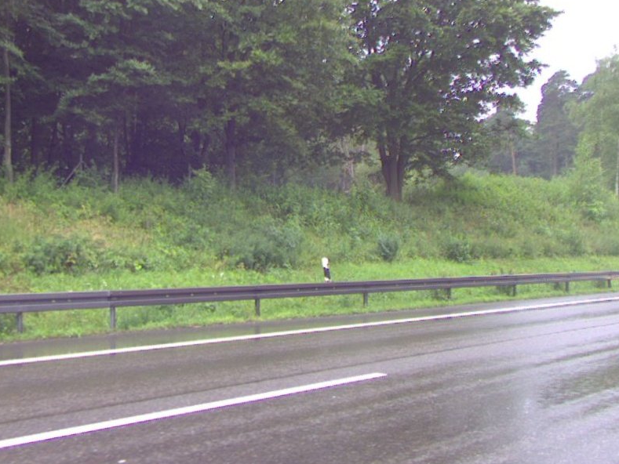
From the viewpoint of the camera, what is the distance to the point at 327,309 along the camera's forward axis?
18.4 meters

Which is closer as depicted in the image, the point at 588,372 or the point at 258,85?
the point at 588,372

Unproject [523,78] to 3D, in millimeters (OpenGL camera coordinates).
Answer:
(8665, 6184, -35826)

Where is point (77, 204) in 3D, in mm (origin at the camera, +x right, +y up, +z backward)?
(-6275, 725, -20541)

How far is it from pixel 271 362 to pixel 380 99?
26532 millimetres

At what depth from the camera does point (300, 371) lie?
9.33 m

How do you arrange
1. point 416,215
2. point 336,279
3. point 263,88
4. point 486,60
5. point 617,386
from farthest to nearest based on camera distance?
point 486,60, point 416,215, point 263,88, point 336,279, point 617,386

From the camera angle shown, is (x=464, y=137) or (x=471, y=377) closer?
(x=471, y=377)

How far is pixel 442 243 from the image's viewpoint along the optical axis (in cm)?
2926

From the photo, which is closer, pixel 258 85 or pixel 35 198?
pixel 35 198

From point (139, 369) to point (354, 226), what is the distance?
1686 cm

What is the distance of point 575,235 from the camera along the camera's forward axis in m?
38.8

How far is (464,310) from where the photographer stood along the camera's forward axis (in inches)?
783

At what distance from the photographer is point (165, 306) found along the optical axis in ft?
52.5

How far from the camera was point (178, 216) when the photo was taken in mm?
22735

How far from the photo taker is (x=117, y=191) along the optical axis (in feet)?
74.7

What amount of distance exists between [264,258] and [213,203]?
4166mm

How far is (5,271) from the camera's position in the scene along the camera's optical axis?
608 inches

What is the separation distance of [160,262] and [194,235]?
2226mm

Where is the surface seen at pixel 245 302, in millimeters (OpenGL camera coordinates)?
(-1449, -1531, -17821)

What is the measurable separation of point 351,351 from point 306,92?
584 inches

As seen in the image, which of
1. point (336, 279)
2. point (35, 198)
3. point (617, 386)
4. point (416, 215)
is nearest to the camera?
point (617, 386)

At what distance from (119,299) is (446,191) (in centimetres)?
3007
